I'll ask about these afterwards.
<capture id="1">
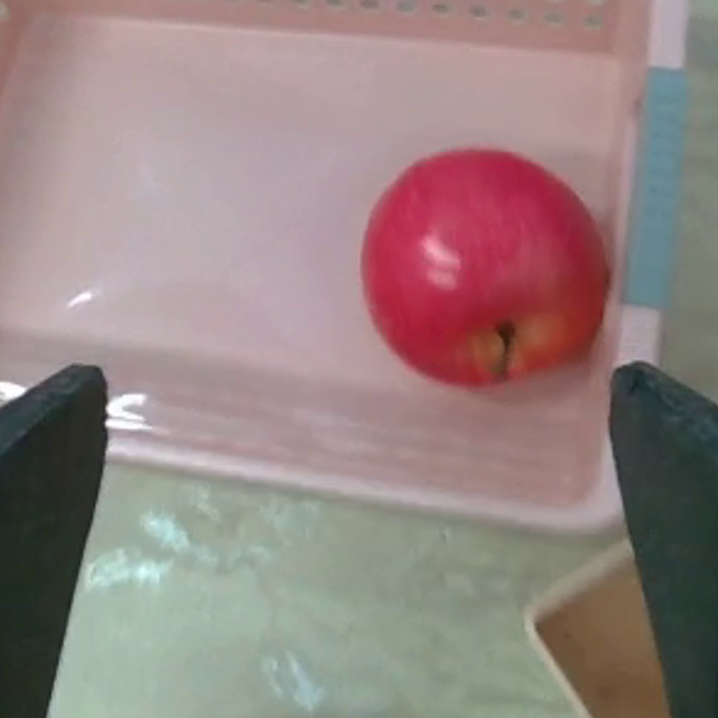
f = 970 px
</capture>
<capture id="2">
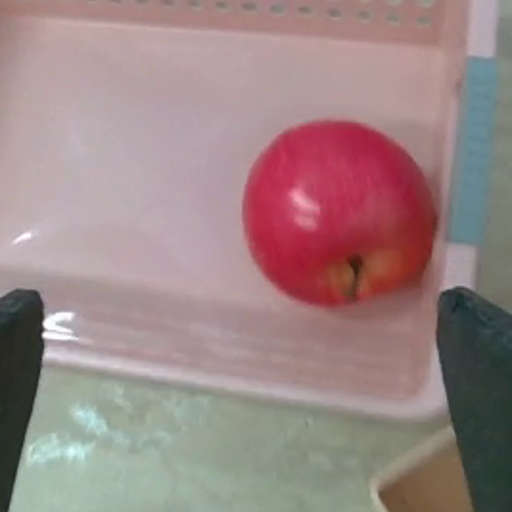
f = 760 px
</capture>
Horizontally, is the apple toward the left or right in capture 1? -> right
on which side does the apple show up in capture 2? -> right
